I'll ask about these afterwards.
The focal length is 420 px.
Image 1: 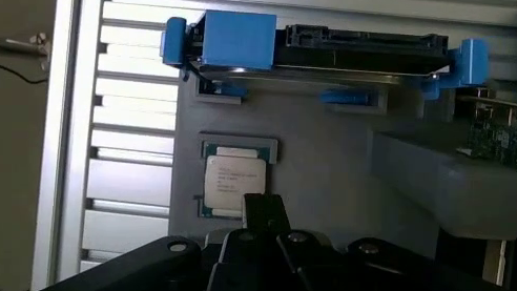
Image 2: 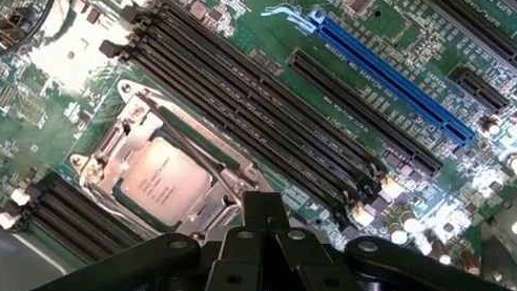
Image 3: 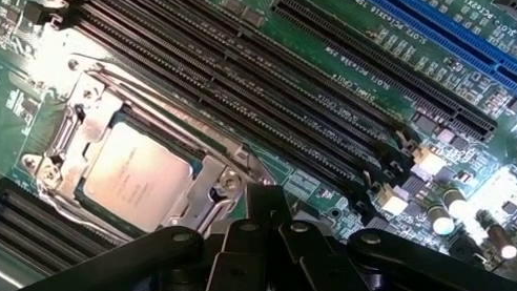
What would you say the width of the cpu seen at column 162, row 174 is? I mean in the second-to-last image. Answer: 4.3 cm wide.
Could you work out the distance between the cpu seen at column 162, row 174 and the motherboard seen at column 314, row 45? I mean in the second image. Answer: The distance is about 10.6 cm.
